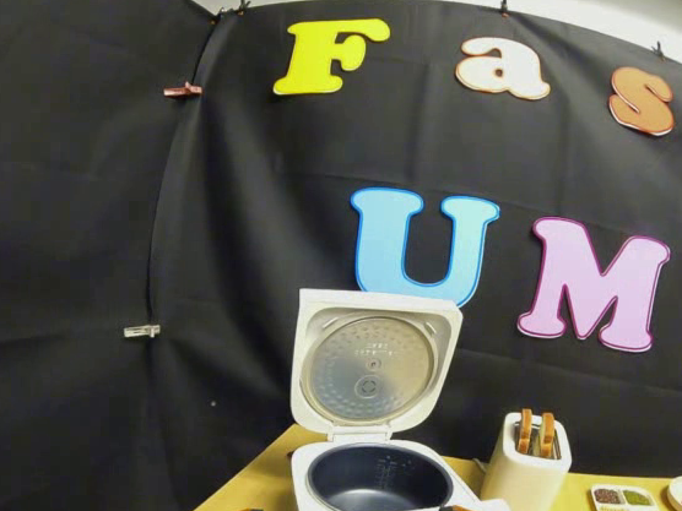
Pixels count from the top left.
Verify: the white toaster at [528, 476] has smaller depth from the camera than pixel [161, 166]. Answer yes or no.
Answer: Yes.
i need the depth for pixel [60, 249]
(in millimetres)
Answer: 673 millimetres.
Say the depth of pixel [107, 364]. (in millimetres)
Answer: 774 millimetres.
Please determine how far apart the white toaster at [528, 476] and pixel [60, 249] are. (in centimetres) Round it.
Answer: 100 centimetres.
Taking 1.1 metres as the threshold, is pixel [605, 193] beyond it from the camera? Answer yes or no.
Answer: No.
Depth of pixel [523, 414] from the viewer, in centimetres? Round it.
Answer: 57 centimetres.
